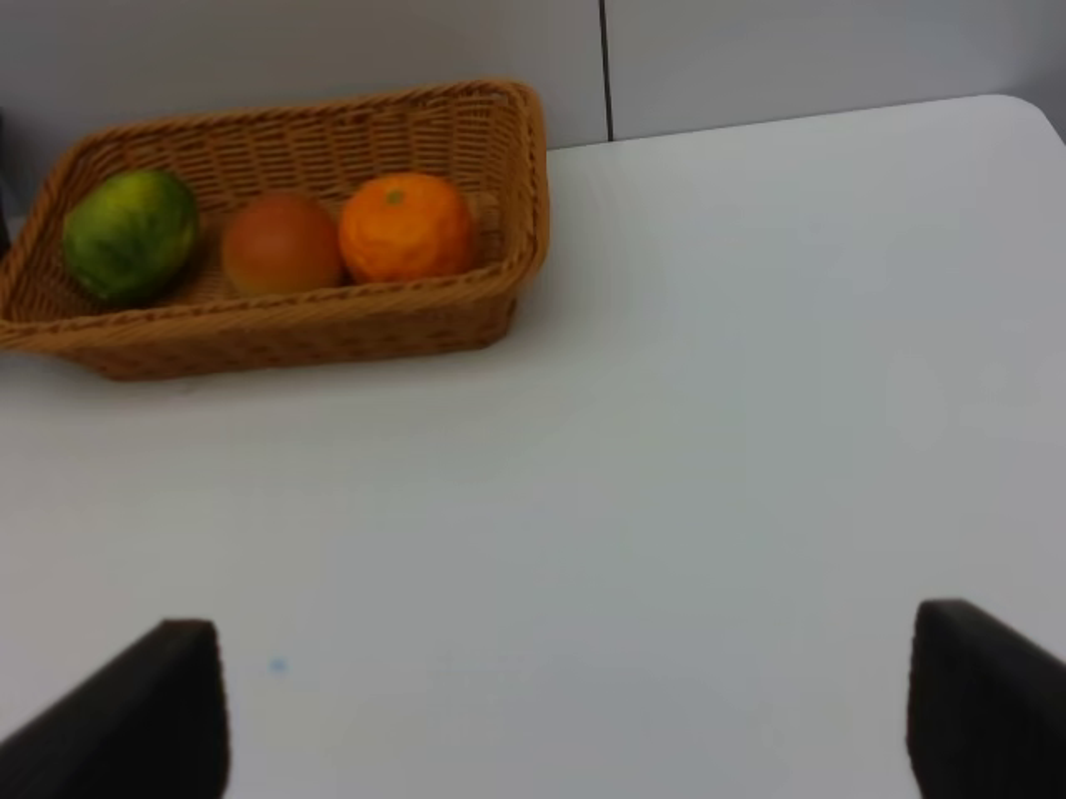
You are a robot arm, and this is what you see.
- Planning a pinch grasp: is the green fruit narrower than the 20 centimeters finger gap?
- Yes.
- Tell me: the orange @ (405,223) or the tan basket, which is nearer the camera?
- The orange.
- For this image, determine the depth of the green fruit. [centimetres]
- 57.4 centimeters.
